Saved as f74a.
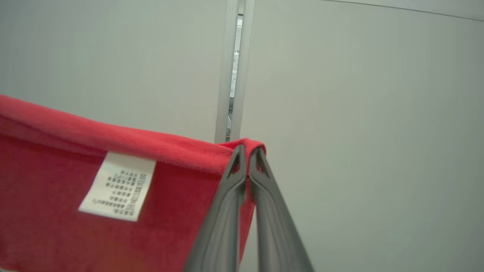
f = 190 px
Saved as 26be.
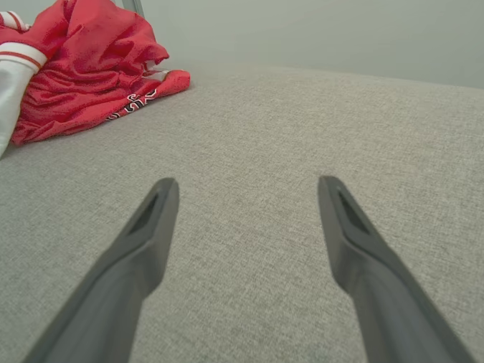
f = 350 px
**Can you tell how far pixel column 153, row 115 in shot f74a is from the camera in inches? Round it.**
About 24 in from the camera.

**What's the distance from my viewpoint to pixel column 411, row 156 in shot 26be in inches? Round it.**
It's roughly 9 in from the lens.

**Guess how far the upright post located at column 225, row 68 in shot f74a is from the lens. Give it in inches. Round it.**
Somewhere near 24 in.

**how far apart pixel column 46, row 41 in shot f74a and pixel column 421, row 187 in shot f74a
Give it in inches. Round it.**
Estimated: 54 in.

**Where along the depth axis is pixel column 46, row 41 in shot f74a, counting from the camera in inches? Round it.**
Maybe 24 in.

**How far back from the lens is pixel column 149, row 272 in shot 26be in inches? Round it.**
That's 3 in.

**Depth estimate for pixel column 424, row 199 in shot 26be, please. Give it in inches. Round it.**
Roughly 8 in.

